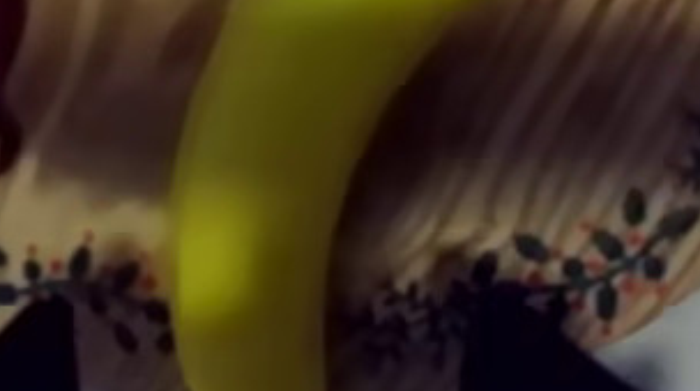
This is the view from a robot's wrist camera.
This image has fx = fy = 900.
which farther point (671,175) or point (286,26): point (671,175)
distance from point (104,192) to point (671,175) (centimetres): 13
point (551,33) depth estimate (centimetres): 19
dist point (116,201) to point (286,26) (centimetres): 7
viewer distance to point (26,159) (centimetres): 21
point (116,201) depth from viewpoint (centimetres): 21
